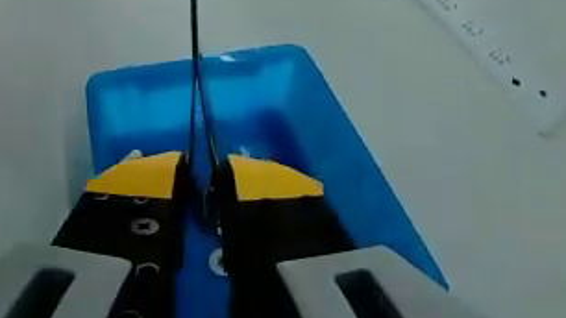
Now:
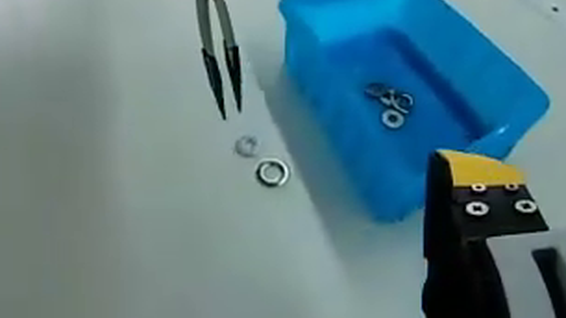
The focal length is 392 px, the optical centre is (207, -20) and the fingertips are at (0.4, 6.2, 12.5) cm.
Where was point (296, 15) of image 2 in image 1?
[103, 104]
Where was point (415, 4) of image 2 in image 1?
[301, 88]
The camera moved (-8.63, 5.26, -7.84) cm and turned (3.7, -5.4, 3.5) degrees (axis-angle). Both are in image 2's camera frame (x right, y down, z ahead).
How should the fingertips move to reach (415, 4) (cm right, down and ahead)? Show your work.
Same point in image 1: (301, 88)
Lens distortion: large, but it mostly cancels out here
With the camera's turn undone = (301, 88) rotated by (-3.7, 5.4, -3.5) degrees = (351, 112)
Shift in y = 112 - 4 = 108 px
Pixels from centre = 112 - (-20) = 132 px
Depth = (focal length * move down - pixels from centre * move ahead) / shift = (392 * 5.26 - 132 * (-7.84)) / 108 = (2061.92 - (-1034.88)) / 108 = 3096.8 / 108 = 28.7 cm
Right of the camera ~ 16.9 cm
Down from the camera ~ 2.0 cm
Offset = (right, down, depth) - fingertips = (16.9, 2.0, 28.7) - (0.4, 6.2, 12.5) = (16.5, -4.2, 16.2) cm
If I closed now, would that point be between the fingertips? no
